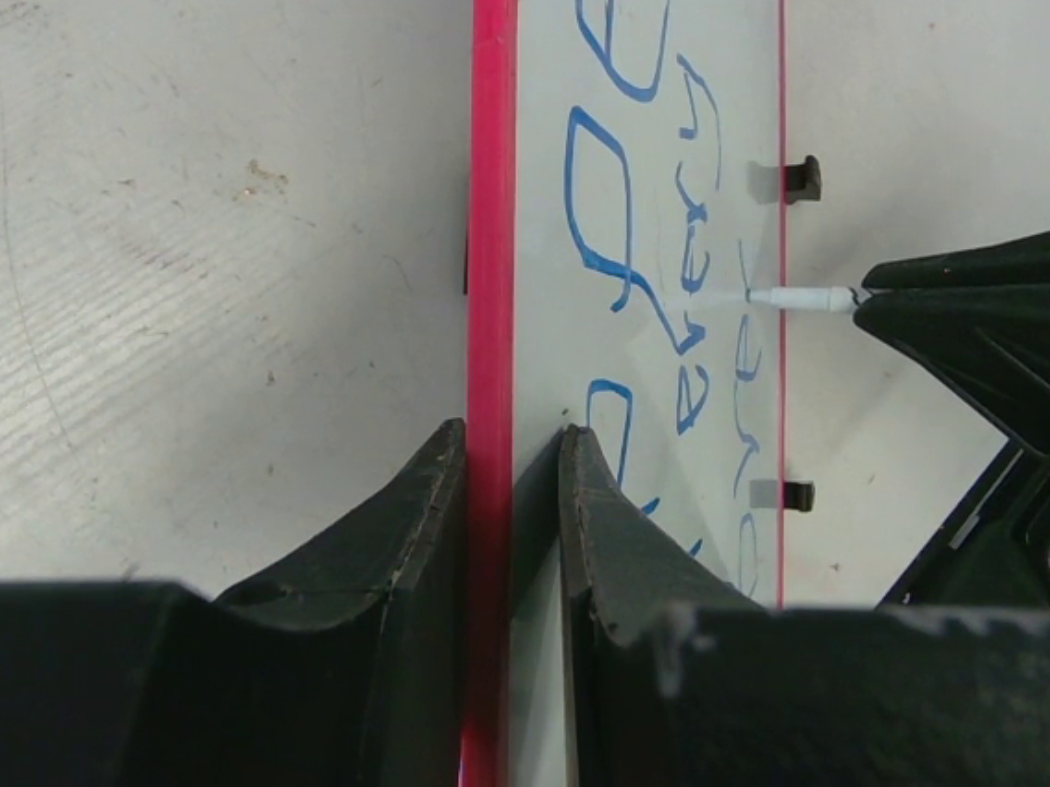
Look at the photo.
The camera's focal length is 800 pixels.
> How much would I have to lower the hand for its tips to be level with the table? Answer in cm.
17.4
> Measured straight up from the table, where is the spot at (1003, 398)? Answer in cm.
13.6
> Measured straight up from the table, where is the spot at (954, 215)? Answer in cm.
0.0
